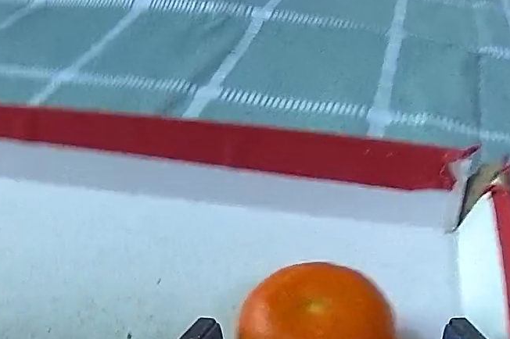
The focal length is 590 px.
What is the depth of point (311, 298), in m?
0.15
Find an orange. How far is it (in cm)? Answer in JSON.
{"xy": [315, 324], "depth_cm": 14.8}
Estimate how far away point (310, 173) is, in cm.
21.9
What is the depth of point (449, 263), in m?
0.21
